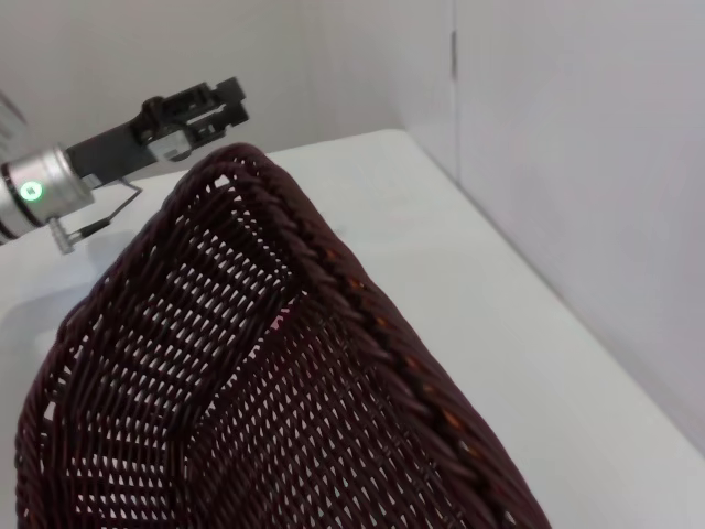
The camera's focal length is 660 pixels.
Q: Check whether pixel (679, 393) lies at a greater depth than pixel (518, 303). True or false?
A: false
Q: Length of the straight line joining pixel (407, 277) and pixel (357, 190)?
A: Approximately 0.181 metres.
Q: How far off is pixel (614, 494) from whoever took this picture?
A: Roughly 0.431 metres.
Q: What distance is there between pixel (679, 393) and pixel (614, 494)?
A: Just about 0.083 metres.
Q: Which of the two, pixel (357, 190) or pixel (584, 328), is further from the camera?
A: Probably pixel (357, 190).
